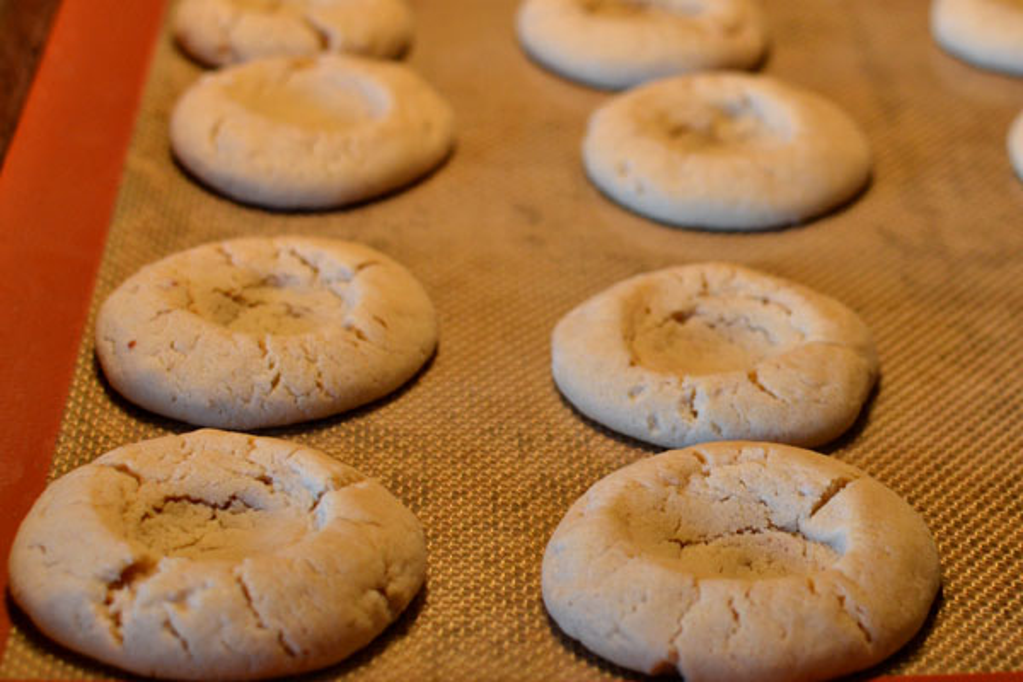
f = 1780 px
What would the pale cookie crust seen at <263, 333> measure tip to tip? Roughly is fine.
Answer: That's around 5 centimetres.
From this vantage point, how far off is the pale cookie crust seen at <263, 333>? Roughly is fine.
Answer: That's 29 centimetres.
